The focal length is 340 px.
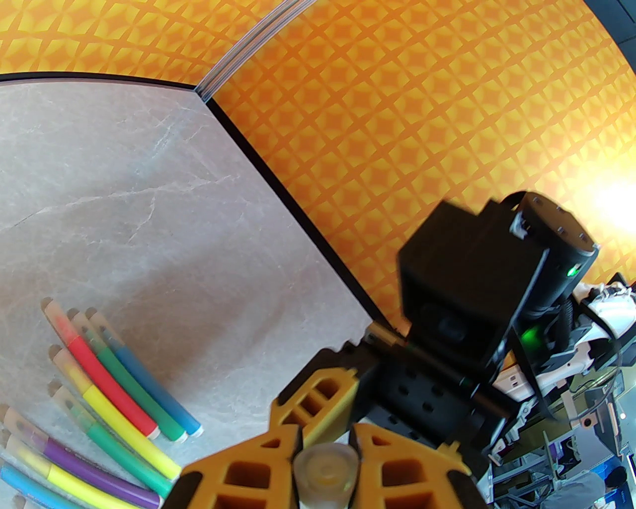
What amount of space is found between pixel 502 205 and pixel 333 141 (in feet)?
1.984

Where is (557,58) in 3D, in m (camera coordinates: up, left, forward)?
(0.447, -0.517, 0.440)

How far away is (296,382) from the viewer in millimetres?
155

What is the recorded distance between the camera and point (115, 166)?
0.334 meters

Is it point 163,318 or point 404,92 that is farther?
point 404,92

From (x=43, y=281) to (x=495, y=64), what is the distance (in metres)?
0.786

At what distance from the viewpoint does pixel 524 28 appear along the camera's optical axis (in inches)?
17.38

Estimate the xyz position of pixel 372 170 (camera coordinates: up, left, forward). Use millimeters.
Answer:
(196, -115, 654)

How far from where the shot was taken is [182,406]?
0.250 m

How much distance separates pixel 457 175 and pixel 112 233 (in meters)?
0.601

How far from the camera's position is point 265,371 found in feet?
1.187

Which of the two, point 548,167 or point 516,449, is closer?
point 548,167

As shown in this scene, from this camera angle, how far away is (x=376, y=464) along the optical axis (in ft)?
0.217

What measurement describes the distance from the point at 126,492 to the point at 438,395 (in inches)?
8.47

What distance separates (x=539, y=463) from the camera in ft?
7.365

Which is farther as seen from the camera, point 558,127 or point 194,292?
point 558,127

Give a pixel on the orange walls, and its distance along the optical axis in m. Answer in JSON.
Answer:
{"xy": [396, 100], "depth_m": 0.591}

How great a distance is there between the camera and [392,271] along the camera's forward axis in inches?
27.98

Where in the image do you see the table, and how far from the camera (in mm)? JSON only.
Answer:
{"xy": [124, 199], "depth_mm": 325}
